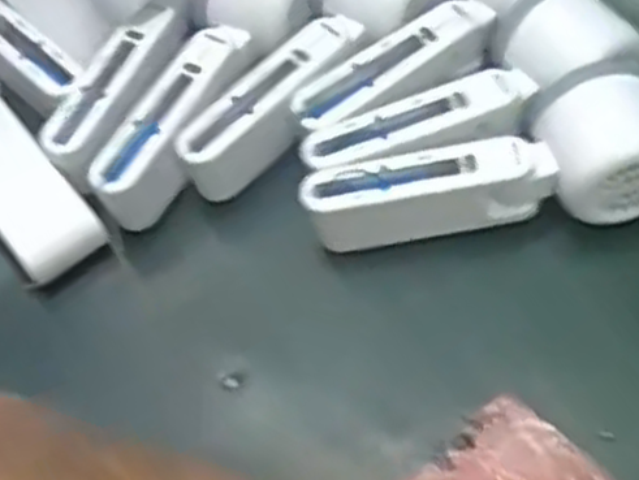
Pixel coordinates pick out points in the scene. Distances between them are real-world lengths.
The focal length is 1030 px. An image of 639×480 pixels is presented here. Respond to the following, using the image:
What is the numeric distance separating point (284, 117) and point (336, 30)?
0.180ft

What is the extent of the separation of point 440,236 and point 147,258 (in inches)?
5.49

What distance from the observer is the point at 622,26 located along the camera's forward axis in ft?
1.606

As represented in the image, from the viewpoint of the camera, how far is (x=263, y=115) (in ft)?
1.575

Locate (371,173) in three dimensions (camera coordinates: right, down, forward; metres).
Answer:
(0.023, -0.030, 0.458)

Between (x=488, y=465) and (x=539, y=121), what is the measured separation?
0.165 m

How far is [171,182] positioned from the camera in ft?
1.585

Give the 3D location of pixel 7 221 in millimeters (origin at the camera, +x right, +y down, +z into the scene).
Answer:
(-161, -10, 543)

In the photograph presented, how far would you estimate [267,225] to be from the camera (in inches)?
19.14

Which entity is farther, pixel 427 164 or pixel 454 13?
pixel 454 13

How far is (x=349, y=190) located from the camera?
458 millimetres

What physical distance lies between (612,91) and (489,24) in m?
0.092

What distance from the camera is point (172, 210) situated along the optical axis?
1.621 ft

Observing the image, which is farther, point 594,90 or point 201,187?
point 201,187

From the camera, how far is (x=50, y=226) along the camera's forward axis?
545mm

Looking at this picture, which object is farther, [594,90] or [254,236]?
[254,236]

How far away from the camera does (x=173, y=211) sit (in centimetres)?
49.5

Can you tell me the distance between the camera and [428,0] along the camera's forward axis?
50.8cm

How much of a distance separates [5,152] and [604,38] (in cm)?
29.9

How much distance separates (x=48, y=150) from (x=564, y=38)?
0.249 meters

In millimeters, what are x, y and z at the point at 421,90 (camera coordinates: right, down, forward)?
(49, -72, 488)
